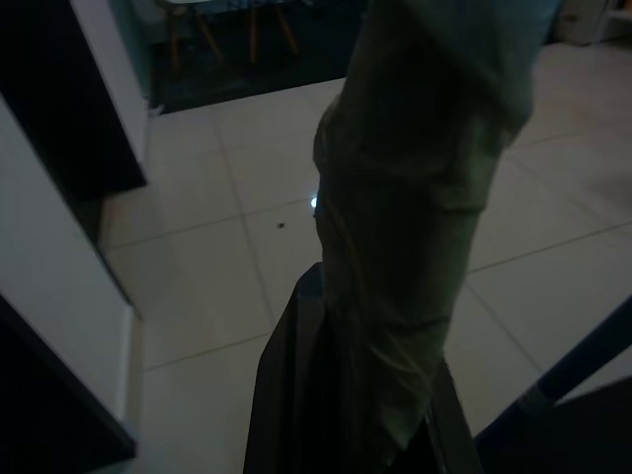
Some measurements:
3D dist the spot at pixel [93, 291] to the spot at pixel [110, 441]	28 centimeters
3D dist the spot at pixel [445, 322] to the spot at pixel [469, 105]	3 centimeters
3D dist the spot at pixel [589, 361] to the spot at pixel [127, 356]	84 centimeters
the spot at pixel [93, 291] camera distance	79 centimeters
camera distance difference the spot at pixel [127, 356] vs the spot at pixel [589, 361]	59 centimeters
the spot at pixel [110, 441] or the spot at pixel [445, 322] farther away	the spot at pixel [110, 441]
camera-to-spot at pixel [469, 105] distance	5 centimeters
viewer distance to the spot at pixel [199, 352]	91 centimeters
